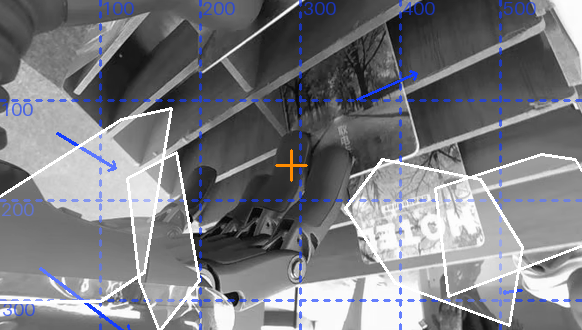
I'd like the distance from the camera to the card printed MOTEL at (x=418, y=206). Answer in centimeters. About 15.6 cm
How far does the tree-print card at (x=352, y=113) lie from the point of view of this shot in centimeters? About 14.1 cm
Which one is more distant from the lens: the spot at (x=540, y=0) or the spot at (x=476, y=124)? The spot at (x=476, y=124)
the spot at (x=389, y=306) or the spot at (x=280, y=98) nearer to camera The spot at (x=280, y=98)
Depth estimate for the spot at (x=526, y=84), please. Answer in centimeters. About 12.5 cm
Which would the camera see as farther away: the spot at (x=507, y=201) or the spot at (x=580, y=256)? The spot at (x=580, y=256)
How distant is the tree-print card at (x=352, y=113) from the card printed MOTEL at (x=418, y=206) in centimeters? About 4.7 cm
